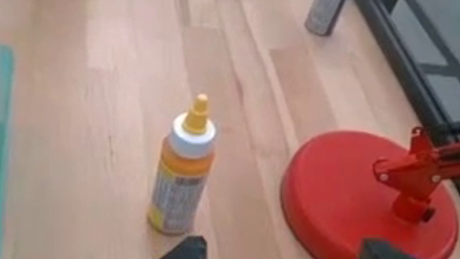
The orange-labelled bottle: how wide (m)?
About 0.032 meters.
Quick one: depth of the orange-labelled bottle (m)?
About 0.336 meters.
